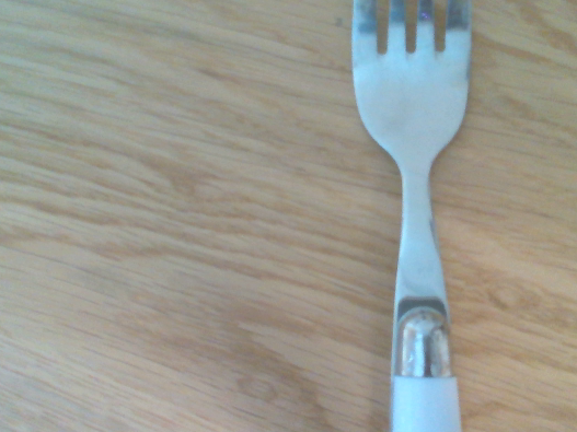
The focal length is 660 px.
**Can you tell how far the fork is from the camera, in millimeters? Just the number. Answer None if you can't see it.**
149

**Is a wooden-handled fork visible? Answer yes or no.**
no

